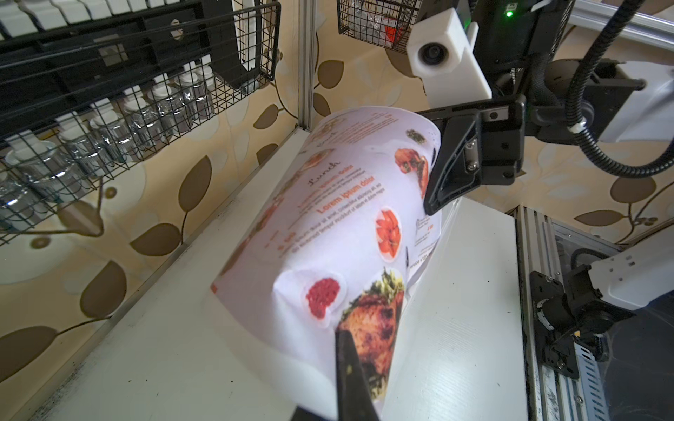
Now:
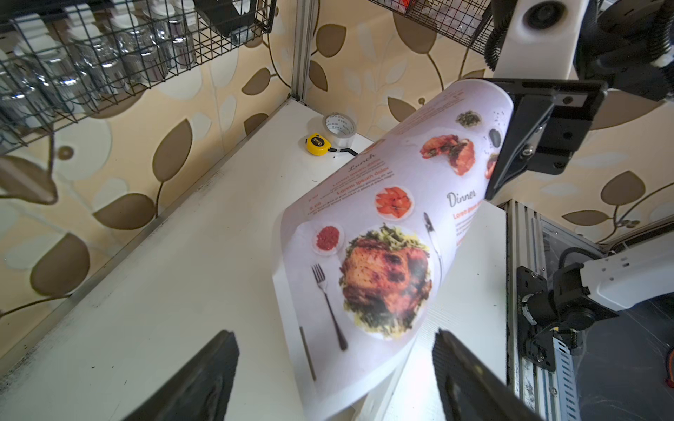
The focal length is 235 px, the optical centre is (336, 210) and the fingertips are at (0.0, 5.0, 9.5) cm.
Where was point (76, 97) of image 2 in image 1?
[128, 151]
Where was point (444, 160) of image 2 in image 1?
[415, 179]
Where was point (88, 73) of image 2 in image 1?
[137, 133]
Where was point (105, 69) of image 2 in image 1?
[148, 128]
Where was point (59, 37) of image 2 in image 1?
[120, 109]
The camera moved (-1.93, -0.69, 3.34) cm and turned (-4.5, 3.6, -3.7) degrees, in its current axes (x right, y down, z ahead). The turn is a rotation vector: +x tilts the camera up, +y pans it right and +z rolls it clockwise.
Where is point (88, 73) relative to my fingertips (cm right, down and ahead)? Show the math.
Match in image 1: (137, 133)
Lens distortion: small
With the camera's turn undone = (137, 133) rotated by (4.5, -3.6, 3.7) degrees = (110, 92)
Disparity in x = 110 - 88 = 22 px
Pixels from centre = 110 - 336 = -226 px
Depth = (focal length * move right - pixels from centre * move ahead) / disparity = (235 * (-1.93) - (-226) * 3.34) / 22 = (-453.55 - (-754.84)) / 22 = 301.29 / 22 = 13.7 cm
Right of the camera ~ -14.5 cm
Down from the camera ~ -7.5 cm
From the fingertips = (right, down, depth) - fingertips = (-14.5, -7.5, 13.7) - (0.0, 5.0, 9.5) = (-14.5, -12.5, 4.2) cm
Between the fingers? no
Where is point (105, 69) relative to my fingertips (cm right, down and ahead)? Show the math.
Match in image 1: (148, 128)
Lens distortion: small, but non-square pixels can throw off triangulation
Depth by eye ~ 15.1 cm
Right of the camera ~ -14.9 cm
Down from the camera ~ -8.5 cm
From the fingertips = (right, down, depth) - fingertips = (-14.9, -8.5, 15.1) - (0.0, 5.0, 9.5) = (-14.9, -13.5, 5.6) cm
Between the fingers? no
